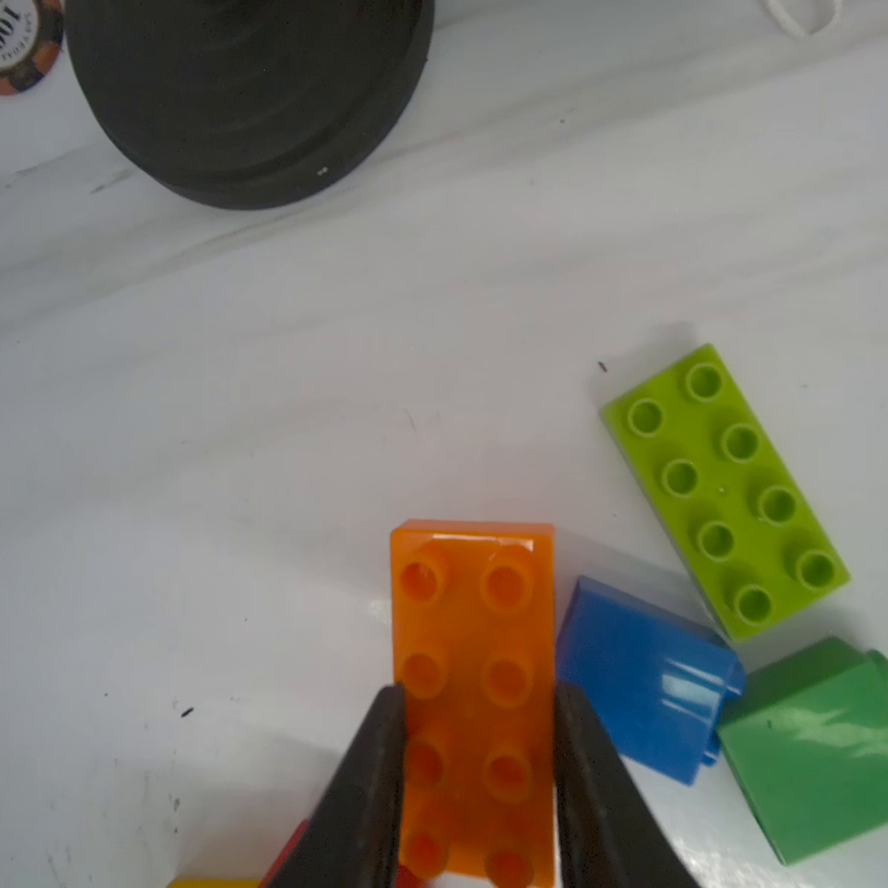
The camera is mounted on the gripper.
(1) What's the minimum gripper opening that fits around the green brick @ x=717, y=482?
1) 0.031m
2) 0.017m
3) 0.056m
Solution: 1) 0.031m
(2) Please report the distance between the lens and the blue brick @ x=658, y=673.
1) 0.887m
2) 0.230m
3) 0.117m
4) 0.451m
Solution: 3) 0.117m
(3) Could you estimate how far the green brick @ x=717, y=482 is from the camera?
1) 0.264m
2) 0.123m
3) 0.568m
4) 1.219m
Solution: 2) 0.123m
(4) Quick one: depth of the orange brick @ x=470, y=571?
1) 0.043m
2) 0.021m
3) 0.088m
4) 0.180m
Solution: 3) 0.088m
